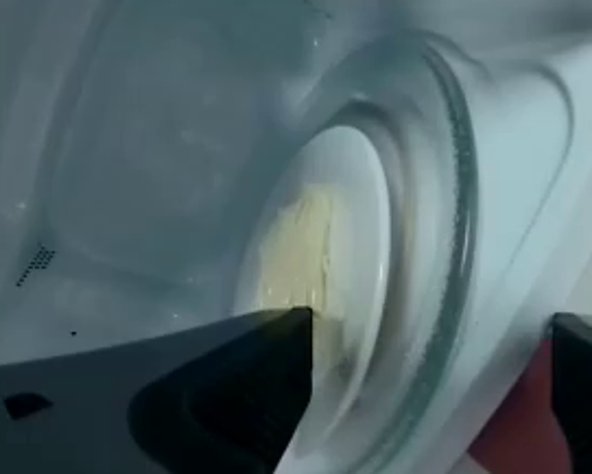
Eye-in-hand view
Quick check: how far is the surface at (542, 435) from the surface at (562, 392)? Answer: roughly 47 millimeters
Let me know the depth of the surface at (400, 392). Answer: Roughly 100 millimeters from the viewpoint.
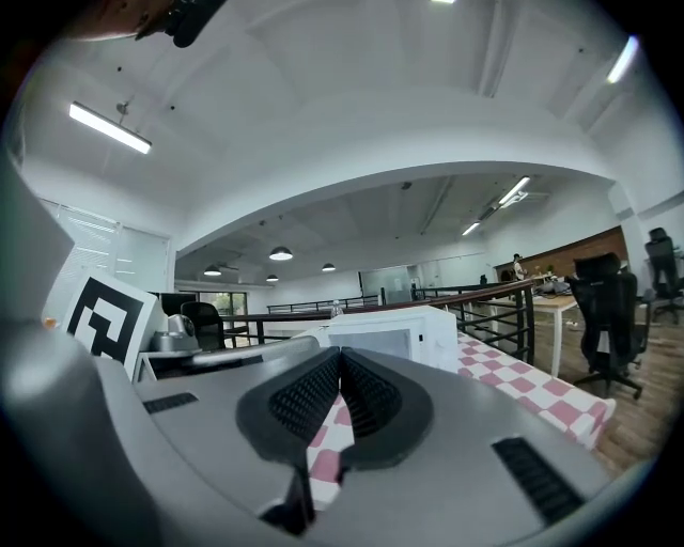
Quick check: how far is the surface at (260, 139) from the surface at (294, 171)? Answer: roughly 1002 millimeters
Let me know the depth of the surface at (358, 136). Answer: Roughly 1434 millimeters from the viewpoint.
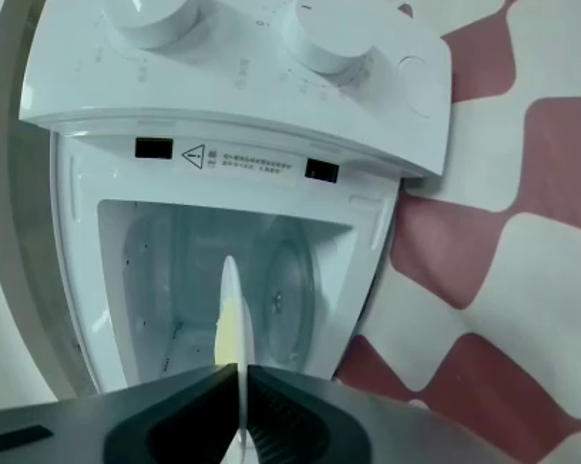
Quick check: how far is the surface at (319, 94) from the surface at (77, 133)? Answer: roughly 132 millimeters
Let me know the depth of the surface at (319, 94). Answer: Roughly 95 millimeters from the viewpoint.
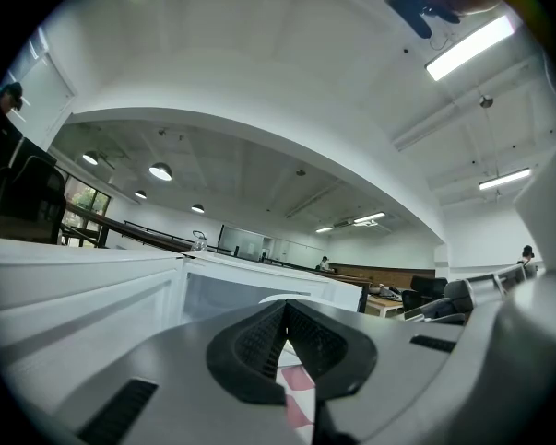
Quick check: how far is the surface at (328, 236) from the surface at (285, 151)? Answer: roughly 5053 millimeters
Let me know the depth of the surface at (285, 151). Answer: Roughly 1403 millimeters from the viewpoint.
